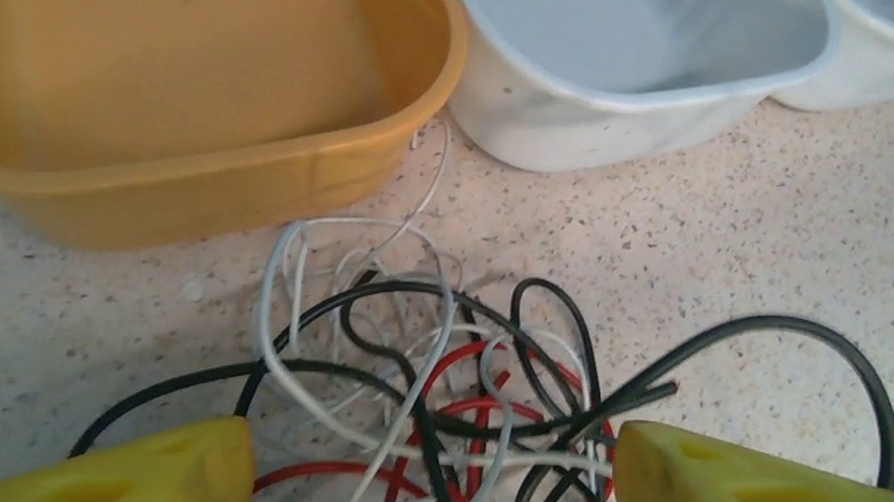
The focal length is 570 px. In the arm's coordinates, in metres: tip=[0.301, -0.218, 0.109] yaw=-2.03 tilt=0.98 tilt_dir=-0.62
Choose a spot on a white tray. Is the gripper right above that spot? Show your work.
White tray: at (630, 22)
Spot straight below the gripper: (363, 496)
Offset right in the image ~ 0.124 m
Offset up in the image ~ 0.228 m
Image right, in the arm's axes = (cos(yaw), sin(yaw)) = (cos(-2.03), sin(-2.03)) = (-0.443, -0.896)
Image up, in the arm's axes = (-sin(yaw), cos(yaw)) = (0.896, -0.443)
Move = offset right * image right + offset up * image up = 0.124 * (-0.443, -0.896) + 0.228 * (0.896, -0.443) = (0.149, -0.212) m
Goal = tip + move = (0.301, -0.218) + (0.149, -0.212) = (0.450, -0.430) m
Distance to move = sqrt(0.149**2 + (-0.212)**2) = 0.259 m
Lined up (within 0.02 m)? 0.259 >= 0.02, so no
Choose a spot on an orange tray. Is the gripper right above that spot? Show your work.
Orange tray: at (175, 37)
Spot straight below the gripper: (363, 496)
Offset right in the image ~ -0.089 m
Offset up in the image ~ 0.170 m
Image right, in the arm's axes = (cos(yaw), sin(yaw)) = (cos(-2.03), sin(-2.03)) = (-0.443, -0.896)
Image up, in the arm's axes = (-sin(yaw), cos(yaw)) = (0.896, -0.443)
Move = offset right * image right + offset up * image up = -0.089 * (-0.443, -0.896) + 0.170 * (0.896, -0.443) = (0.192, 0.004) m
Goal = tip + move = (0.301, -0.218) + (0.192, 0.004) = (0.493, -0.214) m
Distance to move = sqrt(0.192**2 + 0.004**2) = 0.192 m
Lined up (within 0.02 m)? 0.192 >= 0.02, so no
